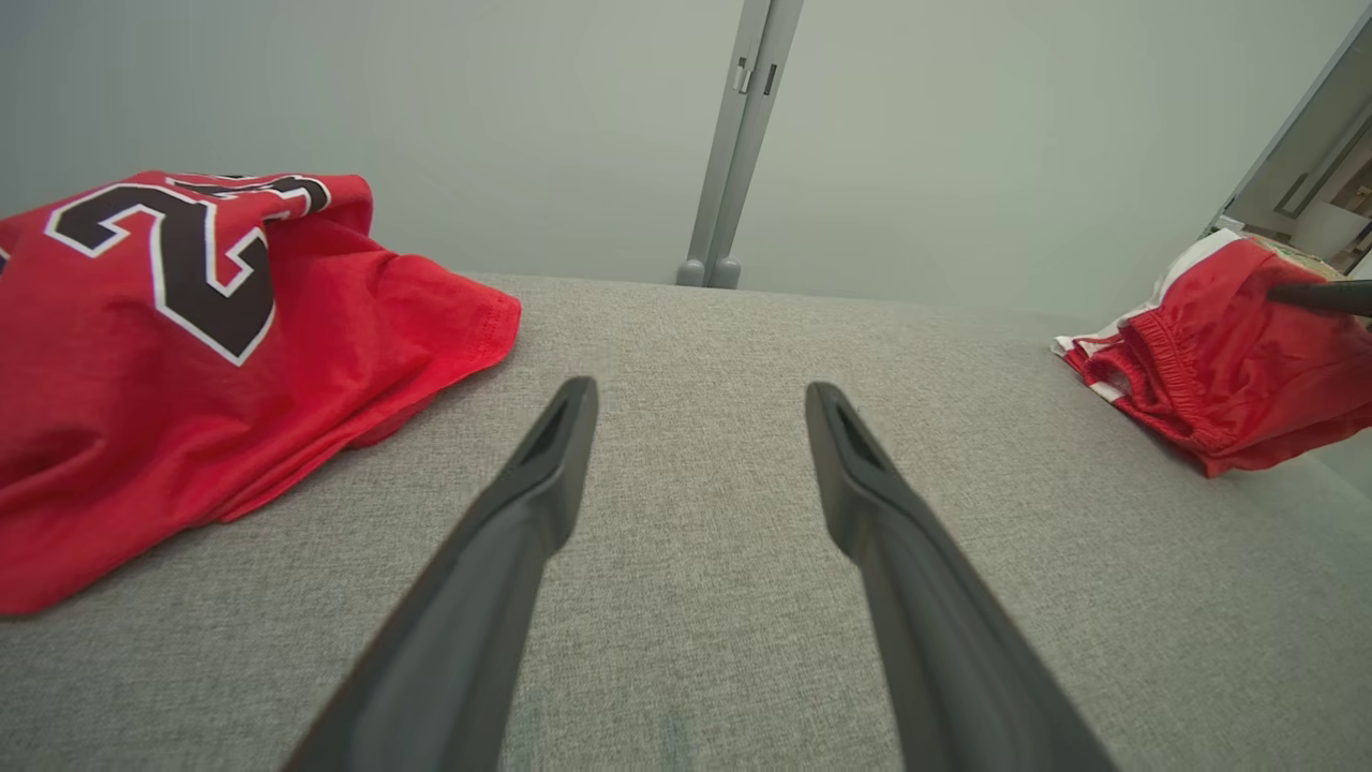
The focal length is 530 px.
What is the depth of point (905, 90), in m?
0.62
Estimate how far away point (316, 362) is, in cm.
19.5
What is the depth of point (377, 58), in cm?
44.4
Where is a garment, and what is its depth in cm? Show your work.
Location: (230, 341)
Edge pixels: (130, 178), (276, 495)
Span in the image = √((276 - 130)² + (495 - 178)²) = 349 px
Actual span ≈ 11.4 cm
Distance from the camera = focal length · actual span / span in the image = 530 · 11.4 / 349 = 17.3 cm
